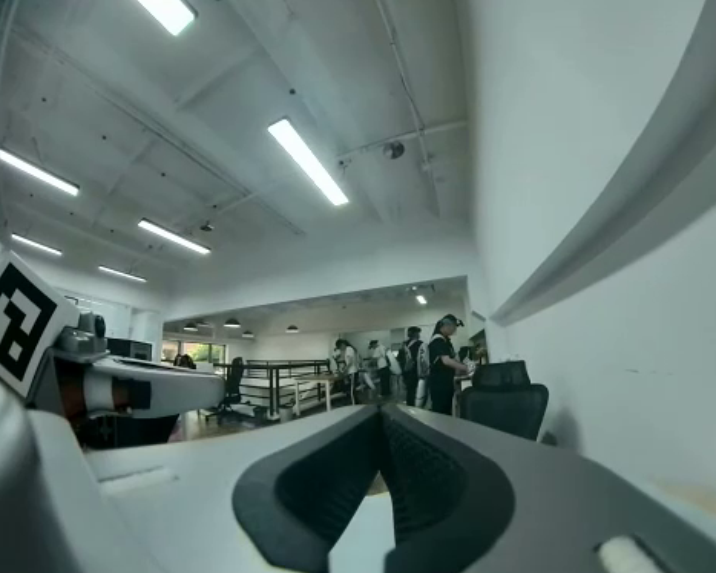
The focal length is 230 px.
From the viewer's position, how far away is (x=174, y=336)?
228.03 inches

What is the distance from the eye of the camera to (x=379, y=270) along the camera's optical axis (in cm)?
350.3

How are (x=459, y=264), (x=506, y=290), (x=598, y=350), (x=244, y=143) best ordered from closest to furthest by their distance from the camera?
(x=598, y=350), (x=506, y=290), (x=244, y=143), (x=459, y=264)

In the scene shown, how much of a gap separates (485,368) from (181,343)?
24.654ft

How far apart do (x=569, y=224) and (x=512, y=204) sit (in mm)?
657

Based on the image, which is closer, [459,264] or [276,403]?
[459,264]

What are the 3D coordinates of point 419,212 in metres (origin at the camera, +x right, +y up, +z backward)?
(0.917, 1.142, -3.376)

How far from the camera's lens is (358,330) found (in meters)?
4.960

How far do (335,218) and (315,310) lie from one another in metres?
2.276

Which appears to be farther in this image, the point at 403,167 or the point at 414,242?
the point at 414,242

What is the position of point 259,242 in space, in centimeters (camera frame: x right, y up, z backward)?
(-203.3, 90.5, -466.1)

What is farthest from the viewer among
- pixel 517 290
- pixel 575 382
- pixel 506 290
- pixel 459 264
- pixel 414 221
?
pixel 414 221

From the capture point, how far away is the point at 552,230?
2.350 ft

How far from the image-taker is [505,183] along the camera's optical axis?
1204mm

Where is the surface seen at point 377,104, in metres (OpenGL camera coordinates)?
(0.147, 1.688, -1.853)

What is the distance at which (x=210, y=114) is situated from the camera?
6.485 ft

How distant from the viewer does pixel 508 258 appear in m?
1.420

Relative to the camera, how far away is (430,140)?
204.7cm

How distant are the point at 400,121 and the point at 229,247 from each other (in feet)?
15.097

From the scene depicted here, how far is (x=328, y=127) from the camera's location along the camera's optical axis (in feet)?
6.948

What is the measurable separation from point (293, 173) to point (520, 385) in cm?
314.9

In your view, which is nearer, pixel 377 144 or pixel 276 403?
pixel 377 144

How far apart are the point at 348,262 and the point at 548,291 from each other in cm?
293.4
